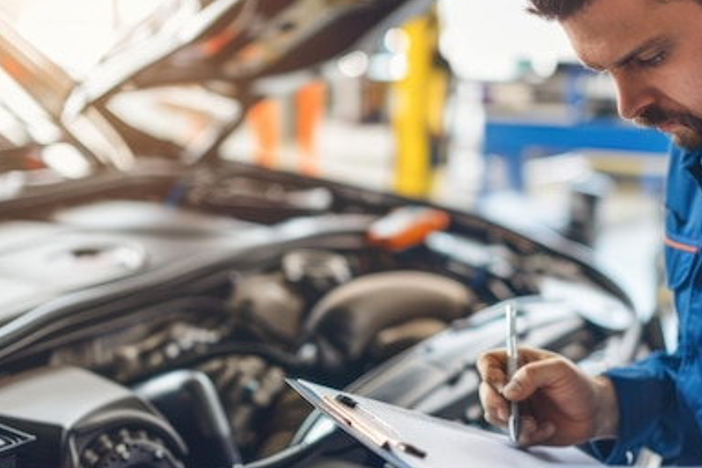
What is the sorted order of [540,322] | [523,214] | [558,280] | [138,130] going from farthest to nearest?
[523,214] > [138,130] > [558,280] > [540,322]

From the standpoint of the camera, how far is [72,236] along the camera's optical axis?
2.04m

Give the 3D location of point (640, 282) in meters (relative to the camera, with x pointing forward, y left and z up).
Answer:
(5.17, -1.54, -0.26)

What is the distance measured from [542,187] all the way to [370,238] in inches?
255

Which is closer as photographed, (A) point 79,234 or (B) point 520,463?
(B) point 520,463

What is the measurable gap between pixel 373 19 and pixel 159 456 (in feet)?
4.39

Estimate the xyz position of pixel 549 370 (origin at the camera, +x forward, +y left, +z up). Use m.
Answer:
(1.18, -0.24, -0.16)

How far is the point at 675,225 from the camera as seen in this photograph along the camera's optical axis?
133 centimetres

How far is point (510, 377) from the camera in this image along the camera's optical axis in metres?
1.15

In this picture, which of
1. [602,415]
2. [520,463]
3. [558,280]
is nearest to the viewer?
[520,463]

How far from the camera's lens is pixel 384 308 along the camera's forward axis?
77.6 inches

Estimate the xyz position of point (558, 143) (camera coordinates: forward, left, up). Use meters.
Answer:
(7.15, -1.51, 0.66)

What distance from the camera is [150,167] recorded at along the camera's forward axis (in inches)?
102

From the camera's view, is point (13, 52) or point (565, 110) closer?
point (13, 52)

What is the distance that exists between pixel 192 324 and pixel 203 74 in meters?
0.91

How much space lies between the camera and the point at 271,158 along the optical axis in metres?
7.82

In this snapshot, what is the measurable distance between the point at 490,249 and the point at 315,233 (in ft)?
1.72

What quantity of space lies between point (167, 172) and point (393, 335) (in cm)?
89

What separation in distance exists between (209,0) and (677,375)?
4.64 feet

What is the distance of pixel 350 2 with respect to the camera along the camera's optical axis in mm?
2333

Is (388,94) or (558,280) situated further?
(388,94)

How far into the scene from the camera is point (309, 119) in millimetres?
9236

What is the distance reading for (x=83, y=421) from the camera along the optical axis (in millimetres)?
1334
